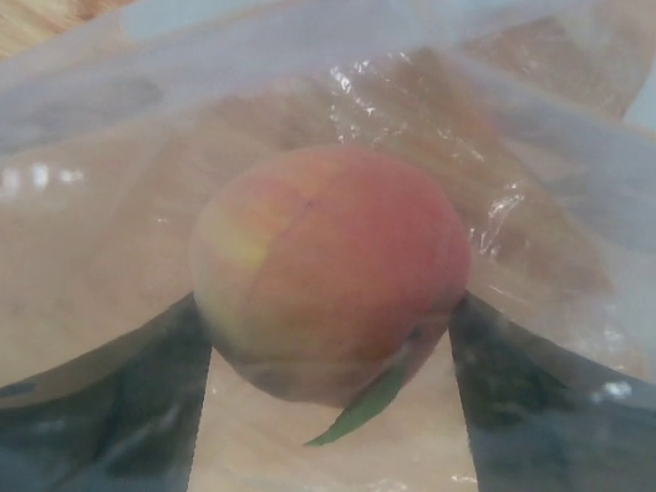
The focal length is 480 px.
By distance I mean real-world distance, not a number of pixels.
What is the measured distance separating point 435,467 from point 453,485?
12 mm

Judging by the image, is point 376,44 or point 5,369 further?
point 5,369

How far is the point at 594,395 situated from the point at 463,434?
0.560 feet

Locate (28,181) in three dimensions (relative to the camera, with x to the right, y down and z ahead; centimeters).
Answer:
(-15.6, -3.4, 25.0)

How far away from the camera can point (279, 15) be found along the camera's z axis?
0.659ft

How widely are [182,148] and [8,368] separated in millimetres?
160

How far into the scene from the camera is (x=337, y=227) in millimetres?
103

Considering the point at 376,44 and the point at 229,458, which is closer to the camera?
the point at 376,44

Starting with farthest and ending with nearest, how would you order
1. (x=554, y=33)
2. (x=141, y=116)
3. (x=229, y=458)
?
(x=229, y=458) > (x=141, y=116) > (x=554, y=33)

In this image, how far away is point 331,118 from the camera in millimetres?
203

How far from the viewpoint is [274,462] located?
9.62 inches

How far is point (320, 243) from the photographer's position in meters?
0.101

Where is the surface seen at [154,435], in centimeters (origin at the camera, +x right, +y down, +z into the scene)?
(-3.5, 3.8, 9.8)

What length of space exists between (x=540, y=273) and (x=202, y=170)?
6.23 inches

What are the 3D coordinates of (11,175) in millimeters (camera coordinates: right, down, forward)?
(-165, -37, 251)

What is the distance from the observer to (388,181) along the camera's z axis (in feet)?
0.376

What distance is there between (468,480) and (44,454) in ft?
0.697

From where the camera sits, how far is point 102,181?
24.2 centimetres

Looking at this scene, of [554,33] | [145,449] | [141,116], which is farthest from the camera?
[141,116]

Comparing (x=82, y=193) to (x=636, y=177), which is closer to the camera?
(x=636, y=177)

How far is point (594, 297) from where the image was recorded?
196 mm

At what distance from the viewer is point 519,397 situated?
0.092m

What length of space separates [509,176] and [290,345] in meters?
0.134
